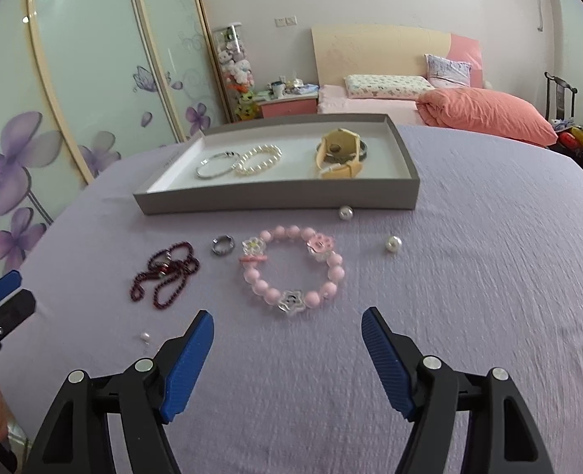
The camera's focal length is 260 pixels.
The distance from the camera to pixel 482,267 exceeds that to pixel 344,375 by 1.3 inches.
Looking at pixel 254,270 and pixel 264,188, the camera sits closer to pixel 254,270.
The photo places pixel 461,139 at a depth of 13.4 inches.
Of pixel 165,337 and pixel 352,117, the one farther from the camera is pixel 352,117.
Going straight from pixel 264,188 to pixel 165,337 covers 6.2 inches.
